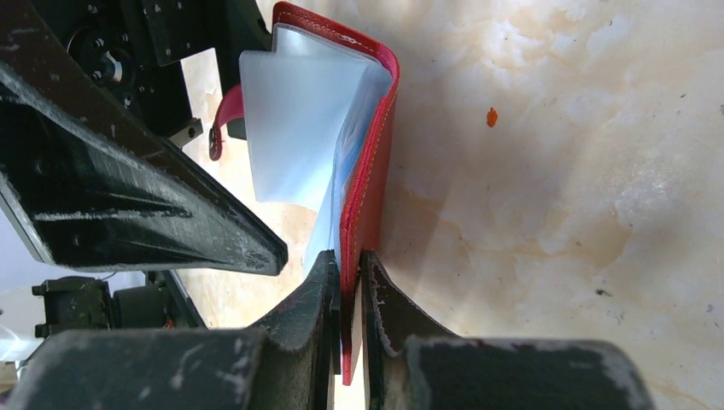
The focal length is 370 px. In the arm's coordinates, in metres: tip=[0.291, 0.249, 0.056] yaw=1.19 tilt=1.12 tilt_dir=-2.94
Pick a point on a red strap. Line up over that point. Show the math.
Red strap: at (230, 111)
Going straight down, the gripper lands at: (420, 249)
Error right in the image ≈ -0.085 m
Error up in the image ≈ 0.072 m
Image right, in the arm's axes = (cos(yaw), sin(yaw)) = (cos(1.19), sin(1.19)) = (0.372, 0.928)
Image up, in the arm's axes = (-sin(yaw), cos(yaw)) = (-0.928, 0.372)
Move = error right * image right + error up * image up = -0.085 * (0.372, 0.928) + 0.072 * (-0.928, 0.372) = (-0.098, -0.052) m
New position = tip + move = (0.291, 0.249) + (-0.098, -0.052) = (0.193, 0.197) m
Length of the move = sqrt((-0.098)^2 + (-0.052)^2) = 0.111 m
Lined up before moving (within 0.02 m)? 0.111 >= 0.02, so no
